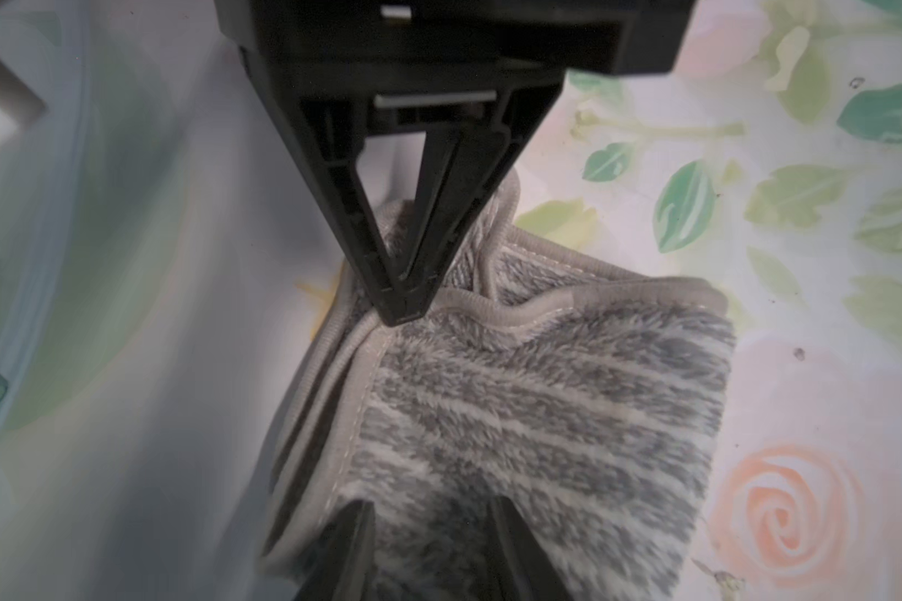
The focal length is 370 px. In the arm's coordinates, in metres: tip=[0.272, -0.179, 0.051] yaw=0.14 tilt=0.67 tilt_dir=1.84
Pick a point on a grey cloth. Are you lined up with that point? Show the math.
Grey cloth: at (547, 395)
Going straight down, the gripper lands at: (437, 484)
Offset right in the image ≈ 0.031 m
Offset up in the image ≈ 0.022 m
Image right, in the arm's axes = (cos(yaw), sin(yaw)) = (cos(0.14), sin(0.14)) = (0.990, 0.140)
Image up, in the arm's axes = (-sin(yaw), cos(yaw)) = (-0.140, 0.990)
Move = offset right · image right + offset up · image up = 0.031 · (0.990, 0.140) + 0.022 · (-0.140, 0.990) = (0.028, 0.026) m
Target = tip + move = (0.272, -0.179) + (0.028, 0.026) = (0.300, -0.153) m
Distance to move = √(0.028² + 0.026²) = 0.038 m
Lined up (within 0.02 m)? 0.038 ≥ 0.02, so no
